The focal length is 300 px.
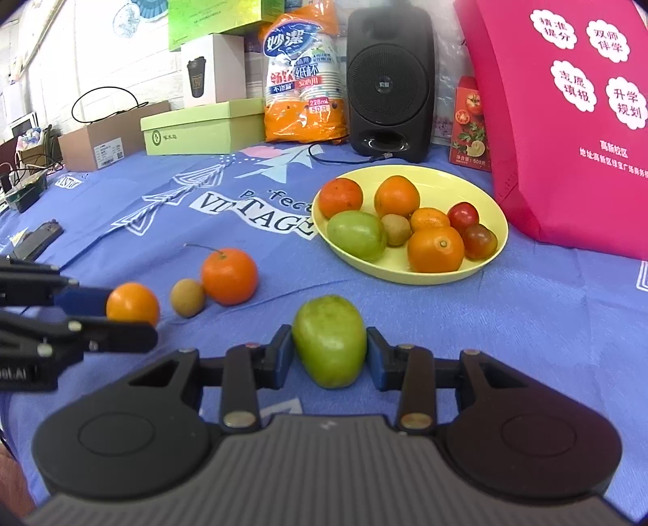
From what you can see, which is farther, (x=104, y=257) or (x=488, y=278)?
(x=104, y=257)

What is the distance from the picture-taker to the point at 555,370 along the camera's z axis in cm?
13.5

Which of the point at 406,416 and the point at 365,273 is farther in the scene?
the point at 365,273

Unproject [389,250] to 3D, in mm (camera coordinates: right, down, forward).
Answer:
(51, -7, 241)

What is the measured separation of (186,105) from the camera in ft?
1.69

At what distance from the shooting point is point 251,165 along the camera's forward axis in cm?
43.0

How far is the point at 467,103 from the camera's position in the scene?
32.9 cm

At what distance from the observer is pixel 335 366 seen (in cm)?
11.6

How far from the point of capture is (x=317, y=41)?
414 millimetres

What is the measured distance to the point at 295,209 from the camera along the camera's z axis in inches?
12.25

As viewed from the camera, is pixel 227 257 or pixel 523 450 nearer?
pixel 523 450

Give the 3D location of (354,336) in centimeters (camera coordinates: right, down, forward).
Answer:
(1.2, 3.2, 12.0)

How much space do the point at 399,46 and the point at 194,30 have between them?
1.407ft

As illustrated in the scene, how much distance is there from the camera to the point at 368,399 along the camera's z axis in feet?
0.45

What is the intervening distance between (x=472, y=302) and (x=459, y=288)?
1.7 centimetres

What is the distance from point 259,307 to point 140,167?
1.593 feet

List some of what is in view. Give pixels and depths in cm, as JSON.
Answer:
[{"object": "yellow plate", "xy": [496, 211], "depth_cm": 25.5}, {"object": "green fruit", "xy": [329, 341], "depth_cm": 11.8}, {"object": "cardboard box", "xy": [109, 136], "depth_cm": 54.1}]

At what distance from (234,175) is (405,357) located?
0.38 meters
